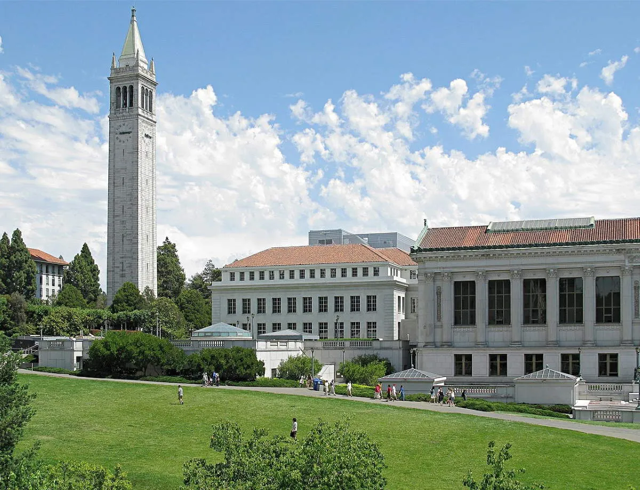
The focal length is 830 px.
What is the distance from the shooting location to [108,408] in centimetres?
5212

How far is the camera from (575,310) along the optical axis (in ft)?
257

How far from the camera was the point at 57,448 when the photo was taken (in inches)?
1649

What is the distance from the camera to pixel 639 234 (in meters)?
77.1

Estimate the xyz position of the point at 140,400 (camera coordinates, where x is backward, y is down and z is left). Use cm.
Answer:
(-5547, 1033, 1194)

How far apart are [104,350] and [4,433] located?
3619 centimetres

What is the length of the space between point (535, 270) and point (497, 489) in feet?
192

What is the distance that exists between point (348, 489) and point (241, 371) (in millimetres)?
46281

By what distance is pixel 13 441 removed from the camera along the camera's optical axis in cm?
3344

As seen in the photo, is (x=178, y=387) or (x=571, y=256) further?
(x=571, y=256)

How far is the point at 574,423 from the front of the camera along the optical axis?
55.5m

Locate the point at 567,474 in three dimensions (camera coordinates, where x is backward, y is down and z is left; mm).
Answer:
(-40719, 11203, -12076)

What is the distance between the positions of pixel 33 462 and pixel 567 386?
149 ft

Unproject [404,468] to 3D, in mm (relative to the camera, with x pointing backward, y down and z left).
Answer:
(-41094, 11017, -4141)

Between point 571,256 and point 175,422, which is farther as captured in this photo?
point 571,256

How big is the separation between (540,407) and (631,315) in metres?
17.1

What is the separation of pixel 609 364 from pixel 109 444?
49.9 m

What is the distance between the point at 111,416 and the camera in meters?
50.2

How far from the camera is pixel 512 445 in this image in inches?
1775

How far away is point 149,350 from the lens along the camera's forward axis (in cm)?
6962

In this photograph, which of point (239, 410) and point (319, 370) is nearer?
point (239, 410)

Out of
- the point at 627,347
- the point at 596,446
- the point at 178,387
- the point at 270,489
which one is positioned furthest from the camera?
the point at 627,347

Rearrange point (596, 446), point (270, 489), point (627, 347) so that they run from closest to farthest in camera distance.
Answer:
1. point (270, 489)
2. point (596, 446)
3. point (627, 347)
